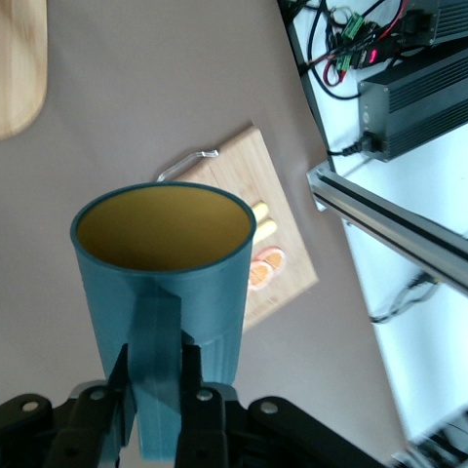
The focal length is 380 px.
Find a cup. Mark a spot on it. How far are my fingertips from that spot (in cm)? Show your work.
Where the fingertips would meet: at (159, 381), depth: about 16.4 cm
Cup: at (164, 249), depth: about 19.7 cm
Ahead = object depth - fingertip depth = 19.7 - 16.4 = 3.3 cm
Right of the fingertips: about 0.0 cm
Down from the fingertips: about -5.7 cm
Distance = sqrt(ahead^2 + right^2 + down^2) = sqrt(3.3^2 + 0.0^2 + (-5.7)^2) = 6.6 cm
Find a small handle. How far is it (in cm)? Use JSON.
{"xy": [185, 163], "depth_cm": 50.9}
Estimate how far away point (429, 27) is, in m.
0.49
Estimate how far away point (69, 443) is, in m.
0.09
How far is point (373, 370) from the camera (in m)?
0.96
